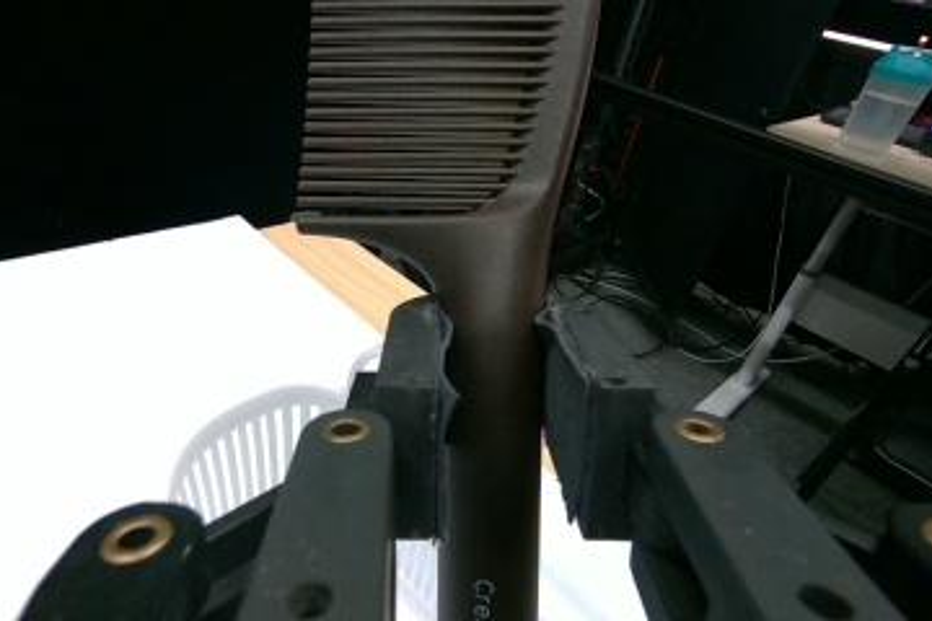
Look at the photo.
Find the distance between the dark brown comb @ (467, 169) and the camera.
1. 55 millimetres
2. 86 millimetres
2.
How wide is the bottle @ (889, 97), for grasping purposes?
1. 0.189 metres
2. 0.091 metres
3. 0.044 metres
2.
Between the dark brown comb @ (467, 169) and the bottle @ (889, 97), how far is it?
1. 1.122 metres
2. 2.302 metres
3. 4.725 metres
1.
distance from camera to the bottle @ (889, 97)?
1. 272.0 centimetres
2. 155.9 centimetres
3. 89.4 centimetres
3.
